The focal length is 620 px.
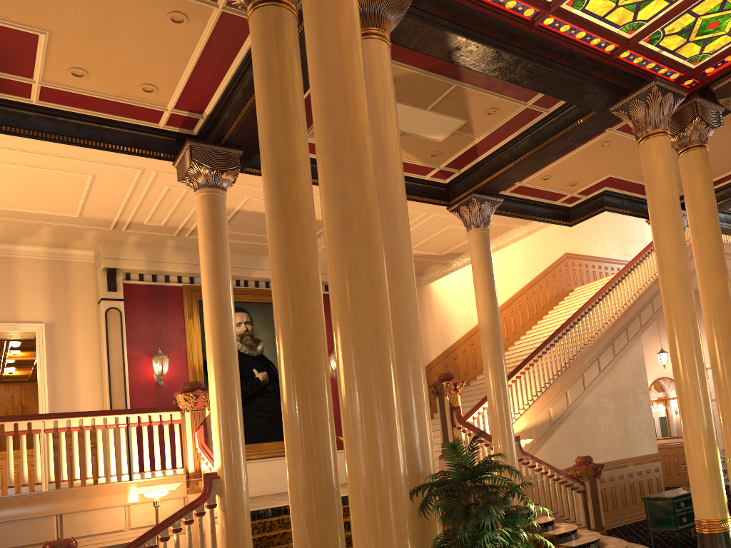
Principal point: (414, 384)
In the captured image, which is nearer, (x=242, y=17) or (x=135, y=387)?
(x=242, y=17)

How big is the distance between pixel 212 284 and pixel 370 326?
170 inches

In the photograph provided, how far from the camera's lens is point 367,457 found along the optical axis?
342 centimetres

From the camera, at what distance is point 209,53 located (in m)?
6.16

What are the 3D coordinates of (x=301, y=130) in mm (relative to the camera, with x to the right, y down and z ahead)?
(-828, -1806, 4418)

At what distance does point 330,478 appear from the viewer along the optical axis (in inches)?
163

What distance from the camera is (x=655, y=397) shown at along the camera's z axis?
19.3 metres

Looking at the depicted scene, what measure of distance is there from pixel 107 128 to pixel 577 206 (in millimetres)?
7864

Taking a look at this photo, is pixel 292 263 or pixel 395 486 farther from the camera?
pixel 292 263

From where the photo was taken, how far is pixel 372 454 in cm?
342

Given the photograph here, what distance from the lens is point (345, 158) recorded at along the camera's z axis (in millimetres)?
3602

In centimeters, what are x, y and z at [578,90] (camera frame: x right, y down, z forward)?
(183, -336, 708)

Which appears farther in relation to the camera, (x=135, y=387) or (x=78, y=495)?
(x=135, y=387)

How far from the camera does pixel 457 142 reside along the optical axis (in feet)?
28.2

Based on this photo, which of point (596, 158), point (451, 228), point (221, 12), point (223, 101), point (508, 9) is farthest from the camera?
point (451, 228)

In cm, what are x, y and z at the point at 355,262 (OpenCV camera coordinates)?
(-34, -70, 354)

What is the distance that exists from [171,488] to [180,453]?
3.32 feet

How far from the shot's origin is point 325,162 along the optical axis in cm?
363

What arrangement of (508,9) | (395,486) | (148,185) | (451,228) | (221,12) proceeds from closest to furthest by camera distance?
(395,486) → (221,12) → (508,9) → (148,185) → (451,228)

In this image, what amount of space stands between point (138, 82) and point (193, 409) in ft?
12.6

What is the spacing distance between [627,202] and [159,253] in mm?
8647

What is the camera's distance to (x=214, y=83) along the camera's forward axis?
6.66 meters

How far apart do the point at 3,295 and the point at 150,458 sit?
3650 millimetres
